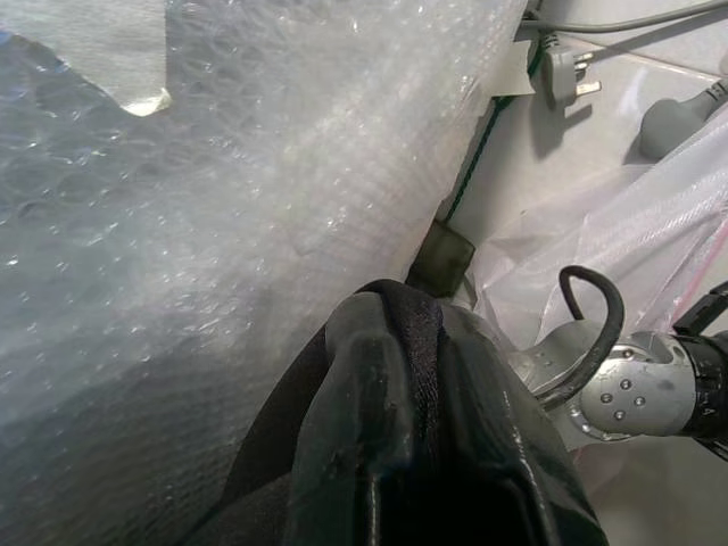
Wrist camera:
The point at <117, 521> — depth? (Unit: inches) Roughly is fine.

7

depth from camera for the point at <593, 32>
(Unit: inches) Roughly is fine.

16

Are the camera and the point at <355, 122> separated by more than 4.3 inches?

yes

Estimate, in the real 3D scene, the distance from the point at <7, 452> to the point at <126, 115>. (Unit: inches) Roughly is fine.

4

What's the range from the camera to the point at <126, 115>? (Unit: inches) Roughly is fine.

4

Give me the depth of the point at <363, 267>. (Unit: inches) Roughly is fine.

11

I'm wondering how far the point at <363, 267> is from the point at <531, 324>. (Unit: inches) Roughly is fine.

10

